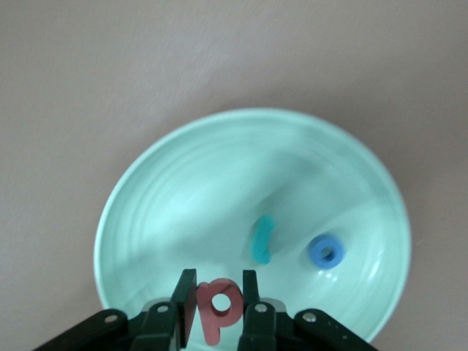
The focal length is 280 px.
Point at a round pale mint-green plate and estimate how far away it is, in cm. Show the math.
Pixel: (184, 208)
Endpoints: (106, 203), (410, 233)
Apparent size = √((410 − 106)² + (233 − 203)²) = 305 px
Real size ≈ 18.4 cm
Depth = focal length × real size ÷ apparent size = 280 × 18.4 ÷ 305 = 16.9 cm
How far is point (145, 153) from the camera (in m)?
0.156
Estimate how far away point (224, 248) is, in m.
0.195
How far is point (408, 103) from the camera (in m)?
0.183
